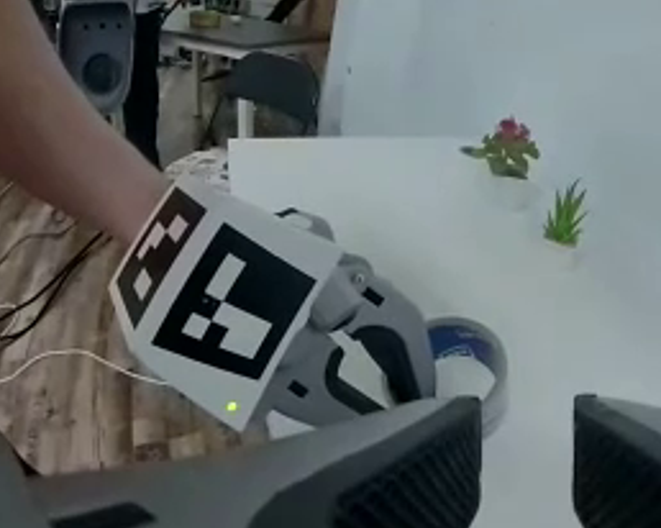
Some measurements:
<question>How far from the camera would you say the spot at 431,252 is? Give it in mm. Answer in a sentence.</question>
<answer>From the lens, the spot at 431,252 is about 502 millimetres away.</answer>
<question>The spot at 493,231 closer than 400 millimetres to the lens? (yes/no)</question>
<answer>no</answer>
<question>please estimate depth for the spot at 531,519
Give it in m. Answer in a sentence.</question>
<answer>The range from the camera to the spot at 531,519 is 0.25 metres.</answer>
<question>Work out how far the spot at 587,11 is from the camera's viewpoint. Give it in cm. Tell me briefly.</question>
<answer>The spot at 587,11 is at a depth of 51 centimetres.</answer>
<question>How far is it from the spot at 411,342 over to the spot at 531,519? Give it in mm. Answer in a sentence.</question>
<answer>The vector from the spot at 411,342 to the spot at 531,519 has a length of 175 millimetres.</answer>
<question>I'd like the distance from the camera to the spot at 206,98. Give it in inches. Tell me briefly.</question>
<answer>The spot at 206,98 sits 126 inches from the camera.</answer>
